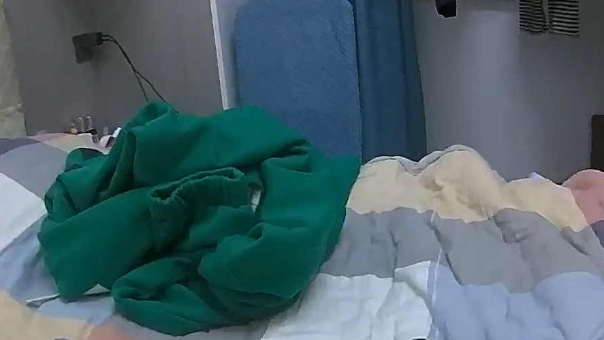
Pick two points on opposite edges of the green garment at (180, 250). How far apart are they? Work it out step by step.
Physical size ≈ 25.5 cm
Edge pixels: (154, 329), (227, 110)
Size in pixels = sqrt((227 - 154)^2 + (329 - 110)^2) = 231 px
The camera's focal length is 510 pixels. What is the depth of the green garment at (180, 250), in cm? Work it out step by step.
Distance from the camera = focal length * physical size / size in pixels = 510 * 25.5 / 231 = 56.3 cm
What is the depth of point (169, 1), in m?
1.445
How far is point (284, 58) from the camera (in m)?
1.437
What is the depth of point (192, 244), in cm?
52.9
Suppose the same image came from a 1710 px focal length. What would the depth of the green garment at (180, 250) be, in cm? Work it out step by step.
Distance from the camera = focal length * physical size / size in pixels = 1710 * 25.5 / 231 = 188.8 cm
